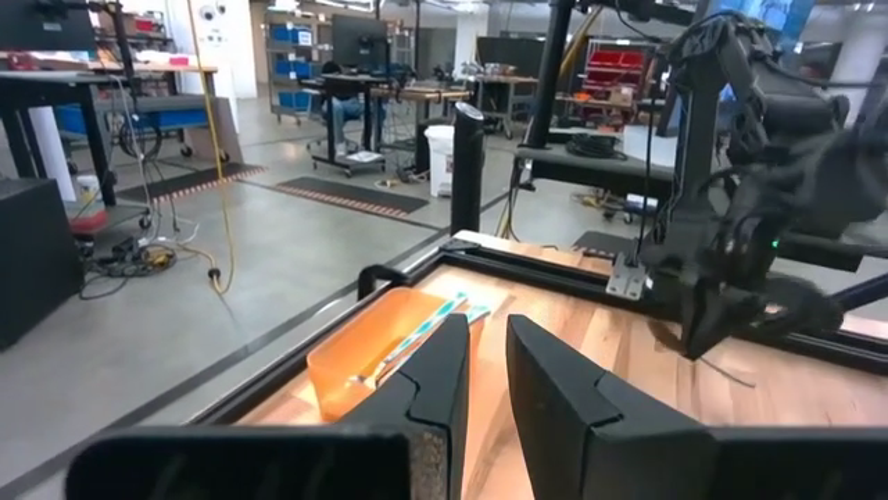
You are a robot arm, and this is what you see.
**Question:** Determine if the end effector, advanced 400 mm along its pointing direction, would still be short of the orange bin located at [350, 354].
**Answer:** No.

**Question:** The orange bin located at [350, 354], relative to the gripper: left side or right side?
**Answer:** left

